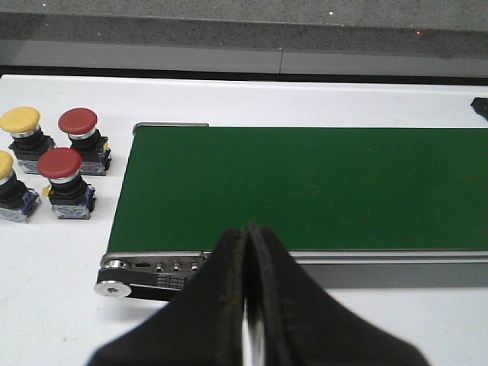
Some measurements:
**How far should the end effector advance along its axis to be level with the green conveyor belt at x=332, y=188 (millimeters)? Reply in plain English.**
The remaining forward travel before the fingers are even with the green conveyor belt at x=332, y=188 is 228 millimeters.

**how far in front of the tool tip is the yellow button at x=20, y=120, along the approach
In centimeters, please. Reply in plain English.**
Counting only the direction the gripper points, the yellow button at x=20, y=120 is ahead of the jaw tips by 28.6 centimeters.

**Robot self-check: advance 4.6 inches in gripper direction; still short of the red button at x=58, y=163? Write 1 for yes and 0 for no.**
1

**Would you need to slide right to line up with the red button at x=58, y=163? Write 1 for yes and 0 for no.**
0

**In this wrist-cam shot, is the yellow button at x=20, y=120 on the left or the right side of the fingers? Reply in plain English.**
In the photo, the yellow button at x=20, y=120 is found to the left of the gripper.

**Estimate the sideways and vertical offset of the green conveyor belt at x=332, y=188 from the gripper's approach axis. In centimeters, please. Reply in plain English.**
To center the green conveyor belt at x=332, y=188 on the tool axis, the gripper moves 8.7 centimeters to the right and 7.2 centimeters down.

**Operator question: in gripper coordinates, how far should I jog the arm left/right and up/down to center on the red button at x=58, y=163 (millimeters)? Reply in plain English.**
Aligning the claw with the red button at x=58, y=163 in the gripper frame takes 169 millimeters to the left and 48 millimeters down.

